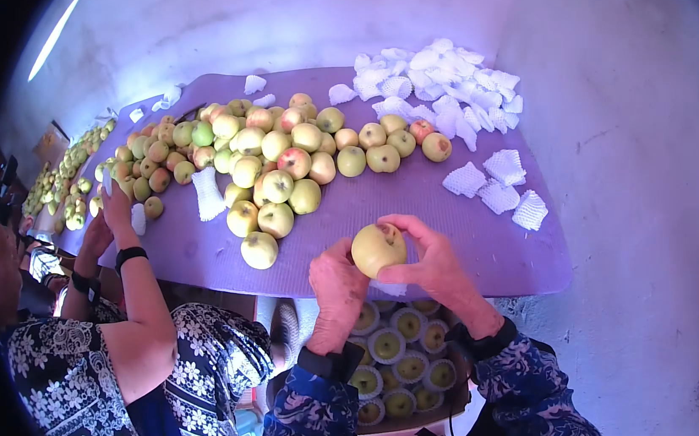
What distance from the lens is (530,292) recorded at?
38.4 centimetres

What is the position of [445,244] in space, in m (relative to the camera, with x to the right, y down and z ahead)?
(0.110, 0.031, 0.283)

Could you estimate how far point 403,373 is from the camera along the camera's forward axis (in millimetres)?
504

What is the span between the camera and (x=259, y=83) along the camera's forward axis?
0.780m

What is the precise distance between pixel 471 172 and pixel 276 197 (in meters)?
0.382

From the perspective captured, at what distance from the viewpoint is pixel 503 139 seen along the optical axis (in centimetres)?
59.8

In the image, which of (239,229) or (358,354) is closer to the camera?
(358,354)

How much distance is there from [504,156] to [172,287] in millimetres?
1059

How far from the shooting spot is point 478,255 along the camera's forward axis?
42.7cm

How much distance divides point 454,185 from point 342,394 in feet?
1.394

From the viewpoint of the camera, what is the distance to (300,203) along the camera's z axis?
464 millimetres

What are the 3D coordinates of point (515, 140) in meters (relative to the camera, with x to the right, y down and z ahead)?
(0.458, -0.224, 0.597)

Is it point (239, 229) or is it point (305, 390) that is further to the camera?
point (239, 229)

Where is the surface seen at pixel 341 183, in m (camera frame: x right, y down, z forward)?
(-0.017, -0.071, 0.534)

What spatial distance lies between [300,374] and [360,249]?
0.168 m

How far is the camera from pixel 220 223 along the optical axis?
1.684 feet

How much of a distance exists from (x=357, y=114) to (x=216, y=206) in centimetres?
44.6

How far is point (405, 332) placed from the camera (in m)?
0.561

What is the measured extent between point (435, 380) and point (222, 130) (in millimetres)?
749

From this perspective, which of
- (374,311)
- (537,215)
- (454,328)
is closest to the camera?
(454,328)

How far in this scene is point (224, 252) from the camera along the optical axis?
0.473 meters

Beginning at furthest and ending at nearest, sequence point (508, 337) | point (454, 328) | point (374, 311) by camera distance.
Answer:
point (374, 311) > point (454, 328) > point (508, 337)

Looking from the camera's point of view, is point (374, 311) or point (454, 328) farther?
point (374, 311)
